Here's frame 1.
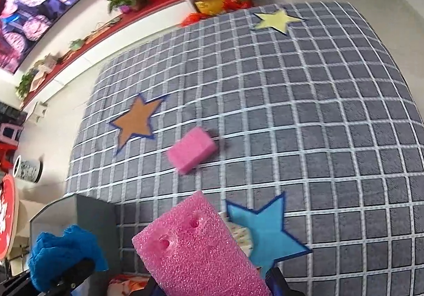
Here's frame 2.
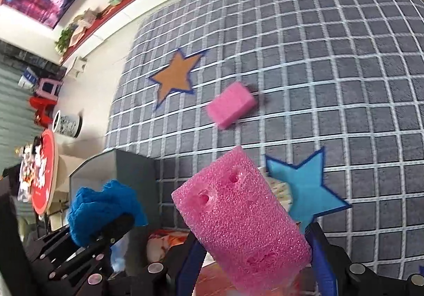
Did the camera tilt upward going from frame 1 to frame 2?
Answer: no
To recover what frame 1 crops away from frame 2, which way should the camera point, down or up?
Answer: down
